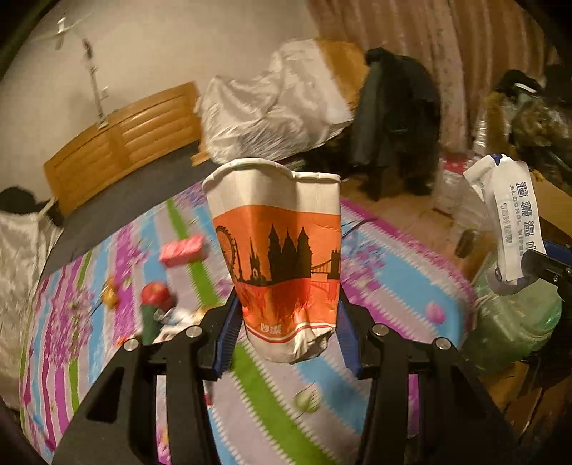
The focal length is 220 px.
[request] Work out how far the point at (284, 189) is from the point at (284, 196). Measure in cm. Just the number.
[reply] 0.3
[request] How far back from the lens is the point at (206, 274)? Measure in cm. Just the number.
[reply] 48.2
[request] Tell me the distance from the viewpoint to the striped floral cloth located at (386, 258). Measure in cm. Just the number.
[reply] 41.5
